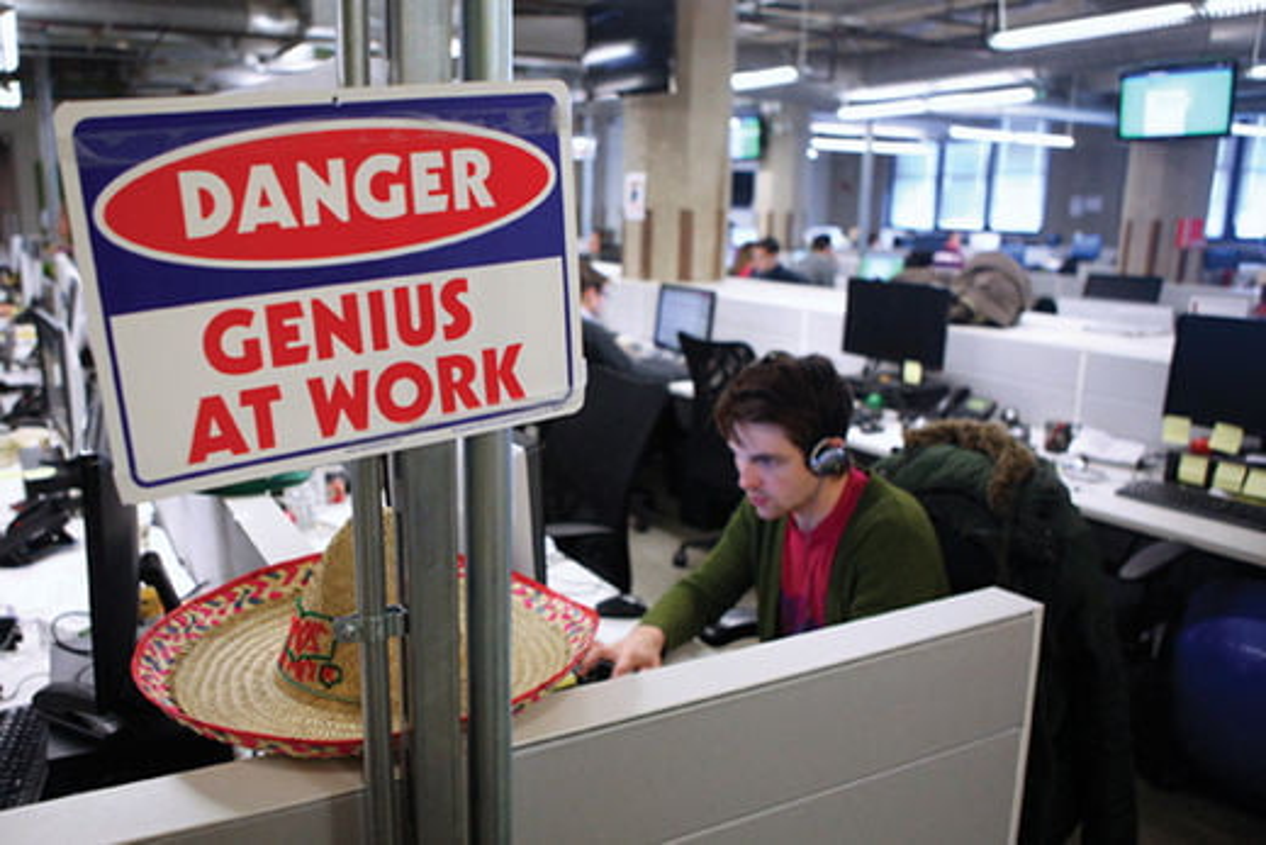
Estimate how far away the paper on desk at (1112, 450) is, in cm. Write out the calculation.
Edge pixels: (1073, 438), (1143, 460)
Actual size: about 26.4 cm
Apparent size = sqrt((1143 - 1073)^2 + (460 - 438)^2) = 73 px
Focal length: about 1020 px
Distance from the camera = focal length * actual size / apparent size = 1020 * 26.4 / 73 = 368.9 cm
